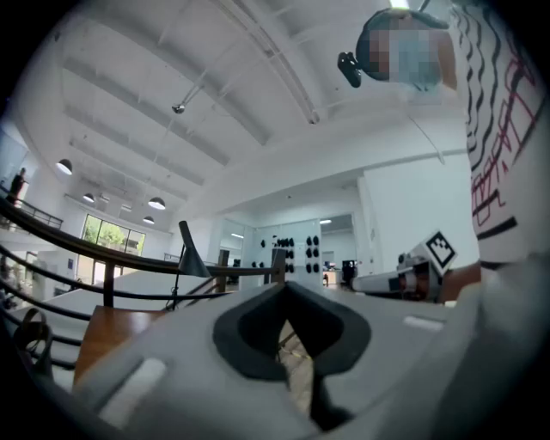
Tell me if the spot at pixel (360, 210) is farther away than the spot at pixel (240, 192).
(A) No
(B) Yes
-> (B) Yes
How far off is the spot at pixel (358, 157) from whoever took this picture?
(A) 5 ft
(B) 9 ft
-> (A) 5 ft
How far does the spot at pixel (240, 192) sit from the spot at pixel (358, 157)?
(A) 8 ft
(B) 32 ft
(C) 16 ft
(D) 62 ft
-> (A) 8 ft
